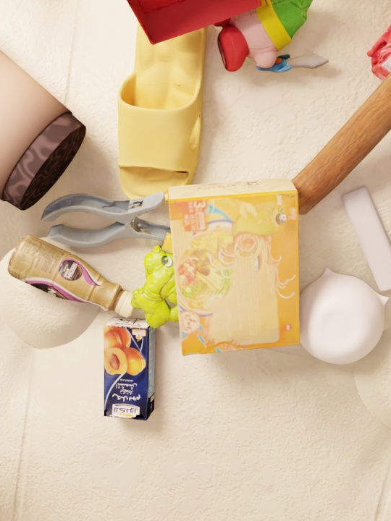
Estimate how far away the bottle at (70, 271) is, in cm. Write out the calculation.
Edge pixels: (10, 256), (133, 308)
Physical size ≈ 17.3 cm
Size in pixels = √((133 − 10)² + (308 − 256)²) = 134 px
Focal length ≈ 660 px
Depth = focal length × physical size ÷ size in pixels = 660 × 17.3 ÷ 134 = 85.2 cm
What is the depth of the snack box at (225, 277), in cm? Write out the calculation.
Edge pixels: (234, 182), (233, 350)
Physical size ≈ 19.9 cm
Size in pixels = √((234 − 233)² + (350 − 182)²) = 168 px
Depth = focal length × physical size ÷ size in pixels = 660 × 19.9 ÷ 168 = 78.2 cm
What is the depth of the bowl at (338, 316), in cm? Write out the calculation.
Edge pixels: (330, 269), (330, 363)
Physical size ≈ 11.6 cm
Size in pixels = 363 − 269 = 94 px
Depth = focal length × physical size ÷ size in pixels = 660 × 11.6 ÷ 94 = 81.4 cm
